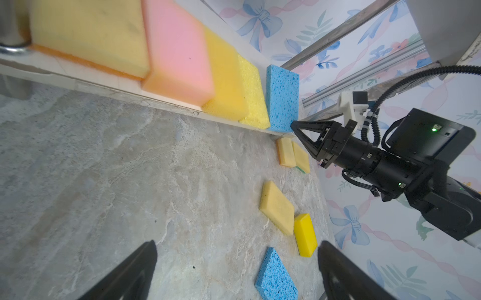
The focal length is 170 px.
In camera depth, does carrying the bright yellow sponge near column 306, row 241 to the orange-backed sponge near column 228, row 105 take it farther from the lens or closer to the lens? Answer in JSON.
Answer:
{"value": "closer"}
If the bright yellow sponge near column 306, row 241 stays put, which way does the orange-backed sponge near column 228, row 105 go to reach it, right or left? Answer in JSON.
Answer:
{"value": "right"}
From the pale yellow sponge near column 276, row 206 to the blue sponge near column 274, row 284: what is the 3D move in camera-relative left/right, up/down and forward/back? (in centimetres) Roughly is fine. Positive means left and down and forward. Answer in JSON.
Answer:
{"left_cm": 2, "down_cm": 12, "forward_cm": -6}
